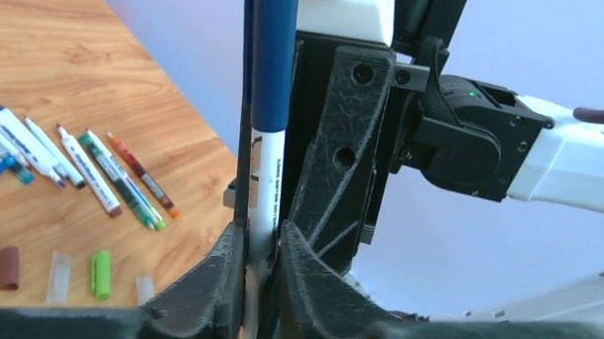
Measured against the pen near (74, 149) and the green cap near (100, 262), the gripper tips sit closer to the green cap.
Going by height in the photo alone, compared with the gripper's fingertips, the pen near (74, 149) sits higher.
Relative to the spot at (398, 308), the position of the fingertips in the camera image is higher.
